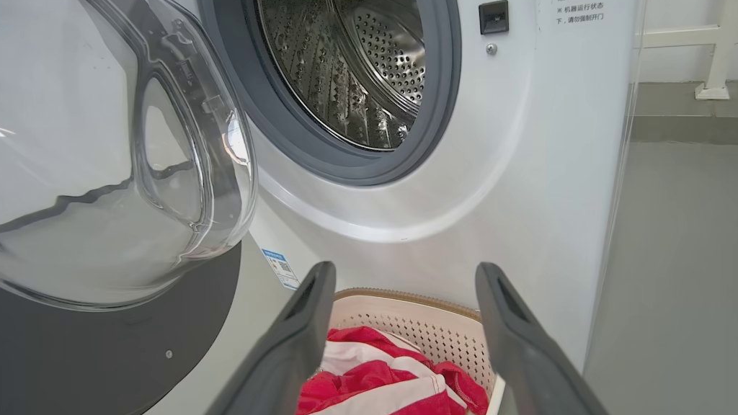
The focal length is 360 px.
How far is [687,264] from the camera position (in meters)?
0.57

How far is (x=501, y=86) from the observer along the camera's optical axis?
298 mm

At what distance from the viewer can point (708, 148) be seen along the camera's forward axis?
79.8cm

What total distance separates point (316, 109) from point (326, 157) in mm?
106

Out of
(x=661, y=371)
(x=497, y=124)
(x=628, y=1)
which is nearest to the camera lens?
(x=628, y=1)

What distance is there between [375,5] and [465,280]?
48.0 cm

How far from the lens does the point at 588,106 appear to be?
0.25m

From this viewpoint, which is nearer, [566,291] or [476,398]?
[566,291]

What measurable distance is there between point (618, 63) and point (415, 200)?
255 mm

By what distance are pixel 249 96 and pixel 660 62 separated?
107.5cm

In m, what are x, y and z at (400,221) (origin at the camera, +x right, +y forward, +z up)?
(0.043, 0.473, -0.019)

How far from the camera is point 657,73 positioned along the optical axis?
3.013 feet

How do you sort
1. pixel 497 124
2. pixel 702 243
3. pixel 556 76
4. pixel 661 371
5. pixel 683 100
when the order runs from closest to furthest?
1. pixel 556 76
2. pixel 497 124
3. pixel 661 371
4. pixel 702 243
5. pixel 683 100

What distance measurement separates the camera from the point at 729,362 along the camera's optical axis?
1.387 ft

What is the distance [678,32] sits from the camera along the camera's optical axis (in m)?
0.80

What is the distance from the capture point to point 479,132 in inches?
13.24

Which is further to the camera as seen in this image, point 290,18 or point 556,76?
point 290,18

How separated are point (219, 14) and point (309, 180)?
237 mm

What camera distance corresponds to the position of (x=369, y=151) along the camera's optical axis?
49.7 cm

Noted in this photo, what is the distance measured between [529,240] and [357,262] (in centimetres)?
28.4

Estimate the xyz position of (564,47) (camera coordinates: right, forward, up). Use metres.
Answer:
(0.139, 0.240, 0.114)

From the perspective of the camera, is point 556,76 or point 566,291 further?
point 566,291

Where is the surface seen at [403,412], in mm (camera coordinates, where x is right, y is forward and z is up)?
(42, 415, -247)
